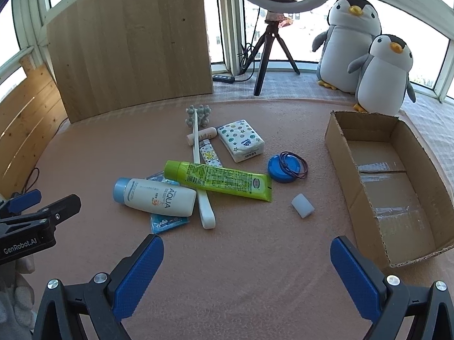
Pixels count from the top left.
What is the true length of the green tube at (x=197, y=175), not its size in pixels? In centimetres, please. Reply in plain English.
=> Tip to tip, the green tube at (x=197, y=175) measures about 15.4 cm.
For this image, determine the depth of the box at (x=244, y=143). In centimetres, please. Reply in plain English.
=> The camera is separated from the box at (x=244, y=143) by 31.1 cm.
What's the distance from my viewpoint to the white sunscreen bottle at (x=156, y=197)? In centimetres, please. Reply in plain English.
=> The distance from the camera to the white sunscreen bottle at (x=156, y=197) is 25.2 cm.
